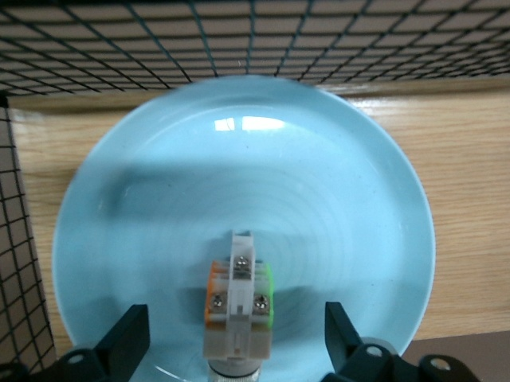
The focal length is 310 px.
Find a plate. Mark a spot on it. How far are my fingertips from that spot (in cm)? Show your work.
Where the fingertips would meet: pixel (237, 311), depth ~ 16.4 cm
Plate: pixel (144, 206), depth ~ 15.7 cm
Forward = object depth - fingertip depth = 15.7 - 16.4 = -0.7 cm
Right of the fingertips ~ -4.7 cm
Down from the fingertips ~ -5.6 cm
Distance = sqrt(forward**2 + right**2 + down**2) = sqrt((-0.7)**2 + (-4.7)**2 + (-5.6)**2) = 7.3 cm
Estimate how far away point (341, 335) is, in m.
0.119
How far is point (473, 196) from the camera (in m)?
0.175
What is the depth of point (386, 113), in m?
0.163
